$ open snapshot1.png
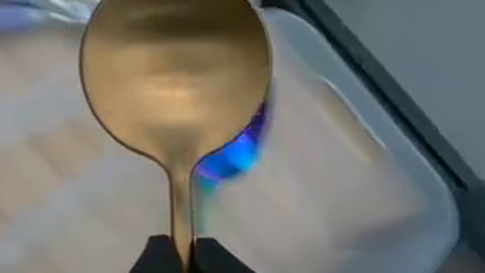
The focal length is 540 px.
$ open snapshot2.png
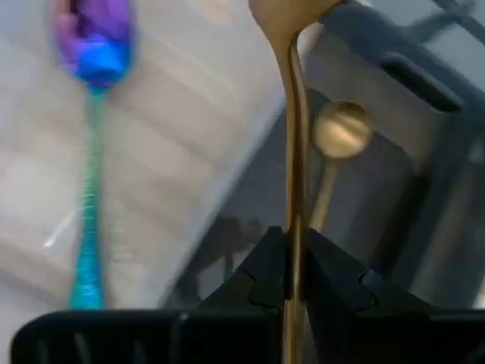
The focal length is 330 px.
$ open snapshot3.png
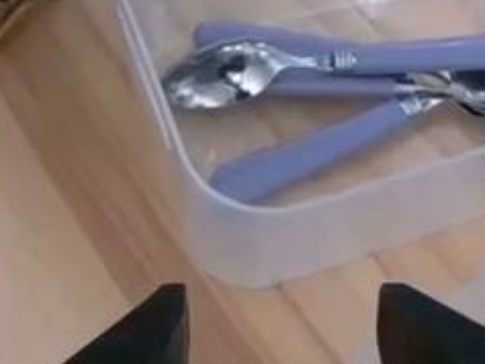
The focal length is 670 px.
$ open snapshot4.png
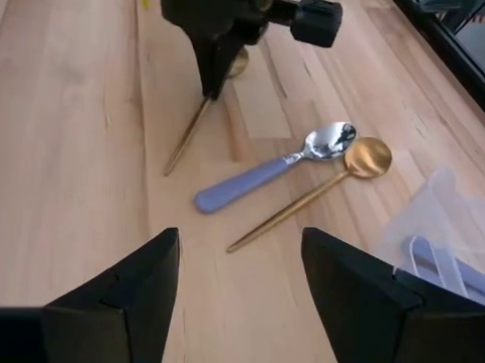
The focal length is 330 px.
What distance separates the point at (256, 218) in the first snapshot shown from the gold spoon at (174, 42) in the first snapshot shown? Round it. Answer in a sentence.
Taking depth into account, the point at (256, 218) in the first snapshot shown and the gold spoon at (174, 42) in the first snapshot shown are 0.22 meters apart.

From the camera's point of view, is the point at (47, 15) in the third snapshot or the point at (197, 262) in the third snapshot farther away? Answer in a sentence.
Depth comparison of the point at (197, 262) in the third snapshot and the point at (47, 15) in the third snapshot: the farther is the point at (47, 15) in the third snapshot.

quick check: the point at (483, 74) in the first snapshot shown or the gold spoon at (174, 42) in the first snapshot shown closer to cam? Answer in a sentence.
From the camera's viewpoint, the closer of the point at (483, 74) in the first snapshot shown and the gold spoon at (174, 42) in the first snapshot shown is the gold spoon at (174, 42) in the first snapshot shown.

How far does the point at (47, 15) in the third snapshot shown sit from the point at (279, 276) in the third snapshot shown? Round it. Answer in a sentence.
Measured in 3D, the distance from the point at (279, 276) in the third snapshot shown to the point at (47, 15) in the third snapshot shown is 0.16 meters.

